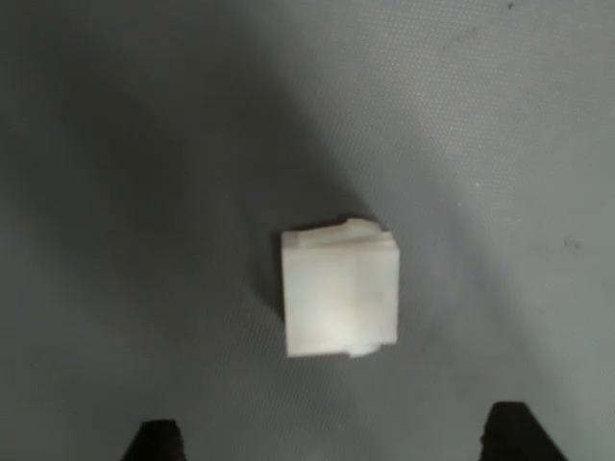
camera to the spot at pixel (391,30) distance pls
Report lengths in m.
0.117 meters

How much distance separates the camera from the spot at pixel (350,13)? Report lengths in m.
0.116 meters

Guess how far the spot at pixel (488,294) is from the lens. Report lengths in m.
0.140 meters

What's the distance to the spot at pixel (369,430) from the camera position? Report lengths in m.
0.153 meters

